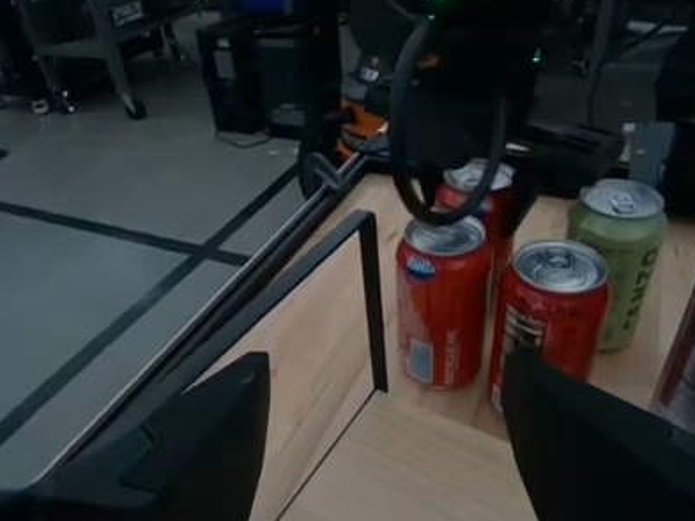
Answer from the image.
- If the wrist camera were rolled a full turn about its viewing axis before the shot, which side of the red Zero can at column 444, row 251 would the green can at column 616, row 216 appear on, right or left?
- Right.
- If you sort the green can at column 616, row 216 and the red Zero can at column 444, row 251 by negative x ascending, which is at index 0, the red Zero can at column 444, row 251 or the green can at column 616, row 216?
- The green can.
